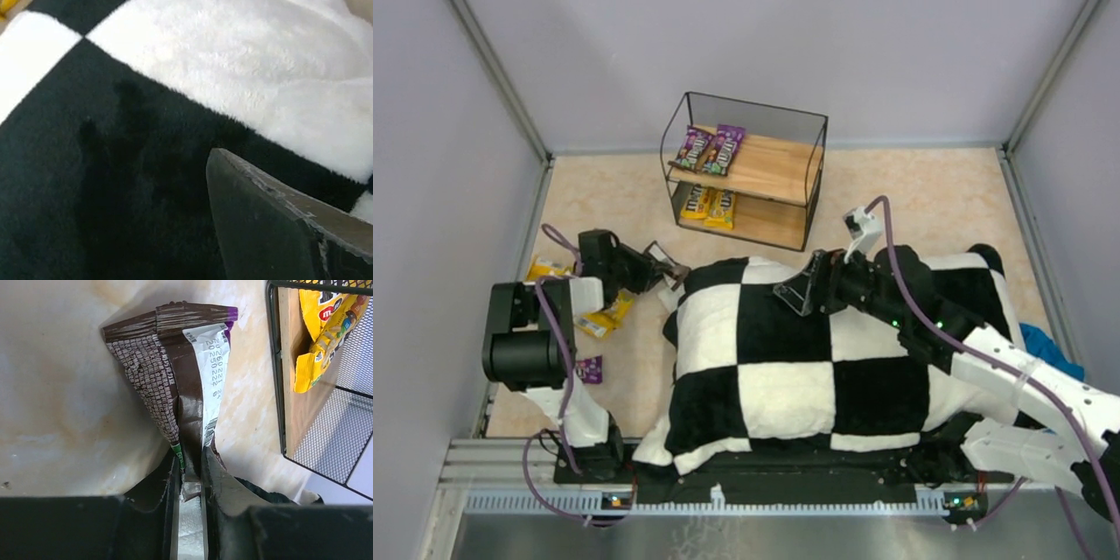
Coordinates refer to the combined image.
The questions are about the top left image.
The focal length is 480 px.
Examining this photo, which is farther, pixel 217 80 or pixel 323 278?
pixel 217 80

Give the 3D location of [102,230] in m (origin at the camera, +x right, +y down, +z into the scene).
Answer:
(-0.032, 0.034, 0.183)

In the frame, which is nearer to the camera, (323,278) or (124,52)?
(323,278)

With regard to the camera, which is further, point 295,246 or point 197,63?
point 197,63

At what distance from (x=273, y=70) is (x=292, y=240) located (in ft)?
0.404

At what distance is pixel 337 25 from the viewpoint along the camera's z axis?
0.852ft

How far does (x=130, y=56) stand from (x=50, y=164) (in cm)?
6.4

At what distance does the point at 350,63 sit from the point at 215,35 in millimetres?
60

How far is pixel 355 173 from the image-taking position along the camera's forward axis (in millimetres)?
169

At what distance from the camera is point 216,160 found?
0.476 ft

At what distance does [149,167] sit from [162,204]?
1.6 centimetres

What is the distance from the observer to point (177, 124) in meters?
0.195

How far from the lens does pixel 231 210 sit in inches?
5.25

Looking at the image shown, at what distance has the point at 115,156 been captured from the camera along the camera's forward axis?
0.196m

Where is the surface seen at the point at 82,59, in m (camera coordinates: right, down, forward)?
(-0.052, -0.040, 0.233)

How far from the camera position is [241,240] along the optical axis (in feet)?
0.410

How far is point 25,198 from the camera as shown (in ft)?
0.663
